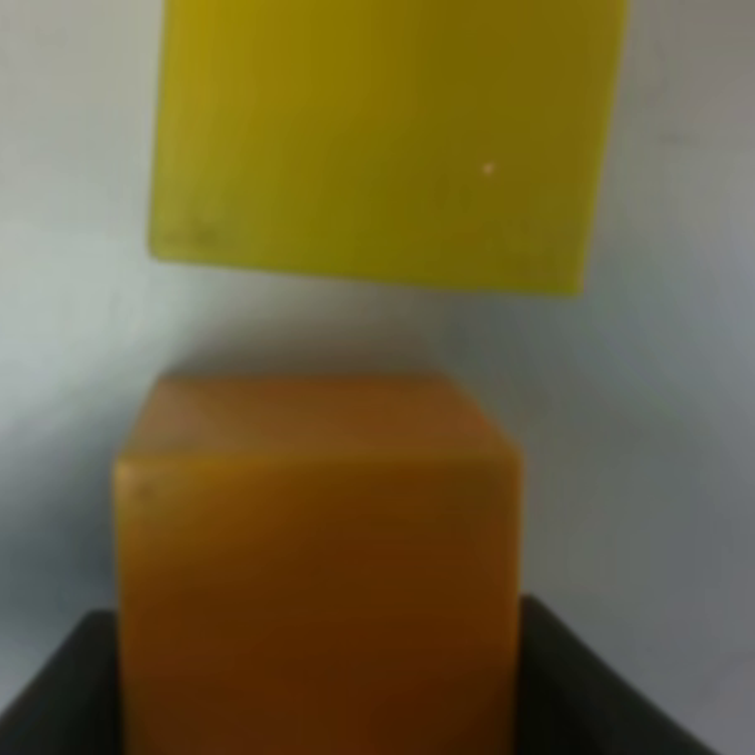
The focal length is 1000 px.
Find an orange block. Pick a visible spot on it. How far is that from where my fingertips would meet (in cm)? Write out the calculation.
Where the fingertips would meet: pixel (299, 662), depth ≈ 12.0 cm
Orange block: pixel (318, 539), depth ≈ 9.9 cm
Ahead = object depth - fingertip depth = 9.9 - 12.0 = -2.1 cm
Right of the fingertips ≈ 0.1 cm
Down from the fingertips ≈ -1.7 cm
Straight-line distance = sqrt(ahead^2 + right^2 + down^2) = sqrt((-2.1)^2 + 0.1^2 + (-1.7)^2) = 2.7 cm
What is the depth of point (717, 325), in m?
0.13
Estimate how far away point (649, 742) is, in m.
0.09
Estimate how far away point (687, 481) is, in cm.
13.1
